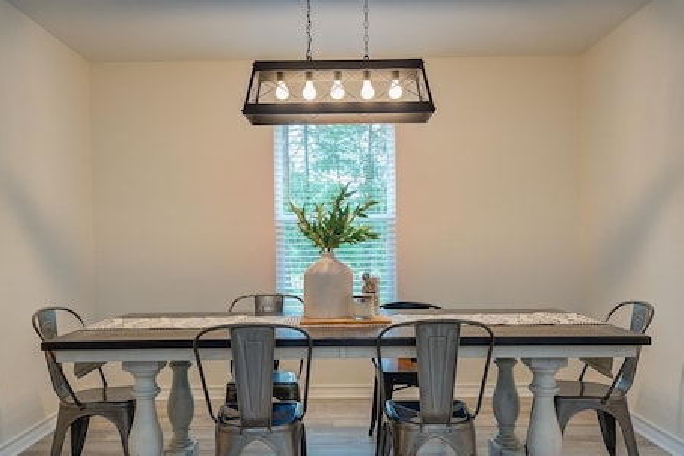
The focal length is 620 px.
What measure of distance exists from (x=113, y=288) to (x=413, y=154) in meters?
2.52

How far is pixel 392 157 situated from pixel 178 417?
2535 millimetres

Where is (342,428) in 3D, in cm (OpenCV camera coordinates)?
(0, 131, 402)

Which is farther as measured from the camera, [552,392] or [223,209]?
[223,209]

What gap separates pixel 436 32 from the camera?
4.26 meters

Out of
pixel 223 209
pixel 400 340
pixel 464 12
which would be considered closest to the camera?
pixel 400 340

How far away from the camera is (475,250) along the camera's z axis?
15.7 ft

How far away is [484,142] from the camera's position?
4.83m

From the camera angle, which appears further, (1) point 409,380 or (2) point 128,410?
(1) point 409,380

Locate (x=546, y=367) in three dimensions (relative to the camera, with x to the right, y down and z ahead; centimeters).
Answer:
(89, 61, 272)

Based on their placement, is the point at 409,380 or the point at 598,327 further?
the point at 409,380

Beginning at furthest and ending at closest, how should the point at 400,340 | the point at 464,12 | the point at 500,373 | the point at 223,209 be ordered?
the point at 223,209
the point at 464,12
the point at 500,373
the point at 400,340

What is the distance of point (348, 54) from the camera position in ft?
15.6

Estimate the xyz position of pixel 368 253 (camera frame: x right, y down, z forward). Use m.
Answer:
(0.20, 0.20, 4.83)

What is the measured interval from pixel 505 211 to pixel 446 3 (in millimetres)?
1711

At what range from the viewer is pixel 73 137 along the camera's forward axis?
4492mm

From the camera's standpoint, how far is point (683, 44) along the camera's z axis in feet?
11.4

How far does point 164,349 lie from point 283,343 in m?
0.51

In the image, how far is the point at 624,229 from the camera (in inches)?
163

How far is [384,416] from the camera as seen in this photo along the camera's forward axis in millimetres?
2772

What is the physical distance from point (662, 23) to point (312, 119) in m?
2.14

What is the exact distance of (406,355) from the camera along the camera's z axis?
263 centimetres

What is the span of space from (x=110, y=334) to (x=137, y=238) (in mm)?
2050
